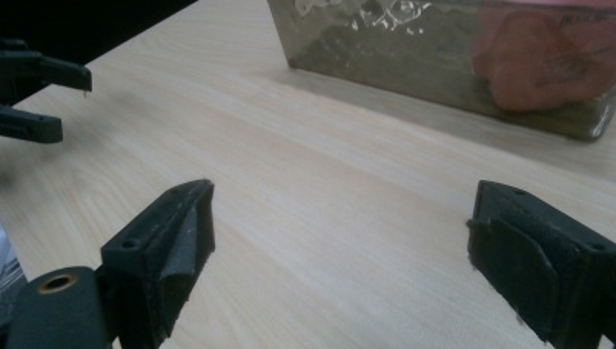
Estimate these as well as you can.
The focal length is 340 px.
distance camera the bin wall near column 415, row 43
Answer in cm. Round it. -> 22
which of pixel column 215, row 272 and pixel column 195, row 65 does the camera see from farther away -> pixel column 195, row 65
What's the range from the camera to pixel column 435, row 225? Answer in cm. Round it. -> 18
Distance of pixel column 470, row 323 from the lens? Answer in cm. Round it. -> 15
